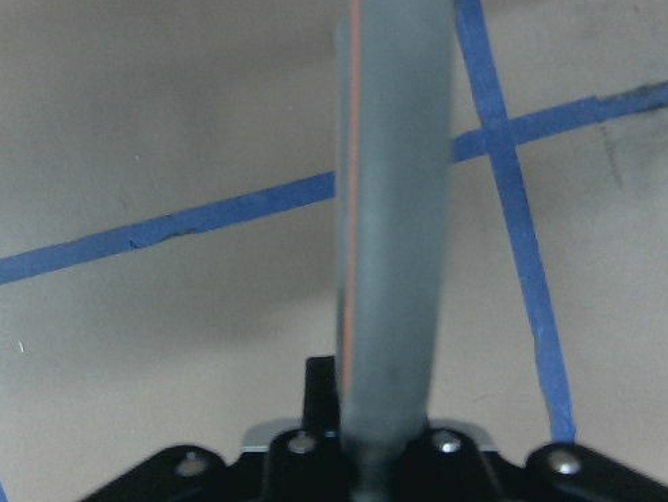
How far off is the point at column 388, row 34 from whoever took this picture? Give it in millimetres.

~95 millimetres.

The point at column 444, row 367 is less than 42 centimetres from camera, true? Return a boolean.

True

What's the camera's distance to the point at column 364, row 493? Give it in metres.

~0.123 metres.

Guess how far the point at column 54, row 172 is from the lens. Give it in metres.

~0.246 metres.

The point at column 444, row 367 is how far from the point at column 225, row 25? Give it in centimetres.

~16.1 centimetres.

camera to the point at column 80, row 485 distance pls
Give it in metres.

~0.269 metres.

